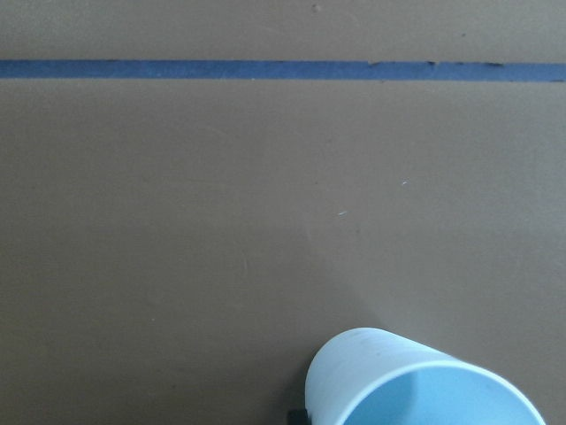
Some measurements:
What is the Euclidean distance between the surface at [109, 136] and the surface at [233, 300] in cm?
10.5 cm.

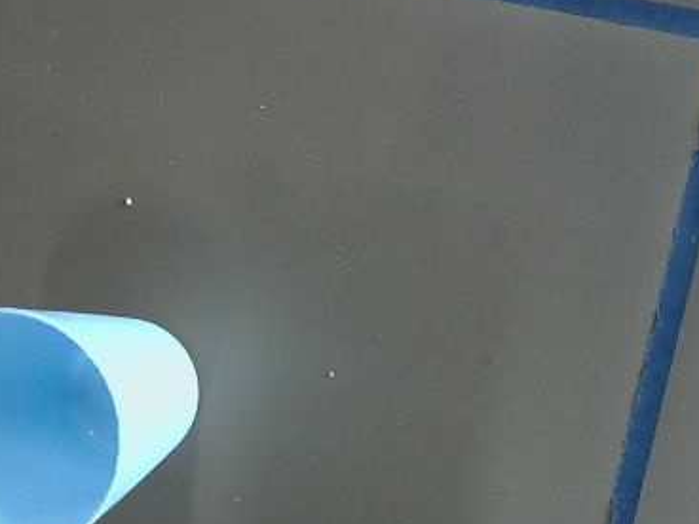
What is the Euclidean distance between the surface at [361, 509] and the surface at [377, 511] in cm?
0.6 cm.

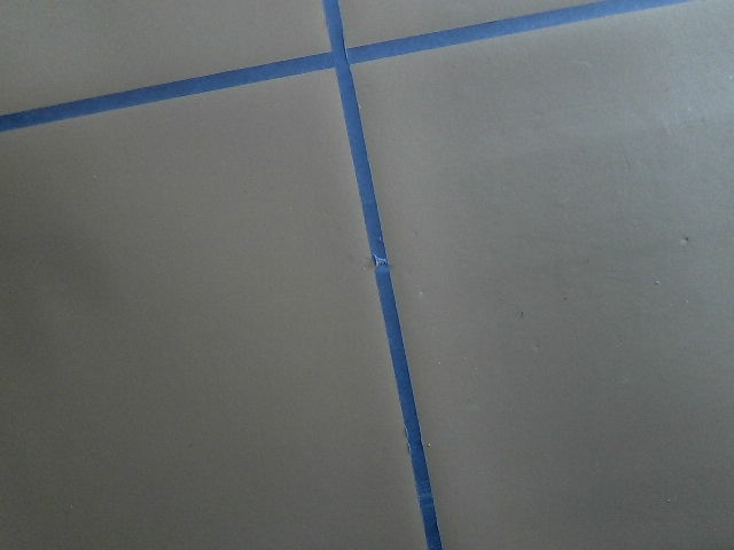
What is the Euclidean distance between the surface at [688, 157] and the surface at [572, 150] in cm?
7.9 cm.

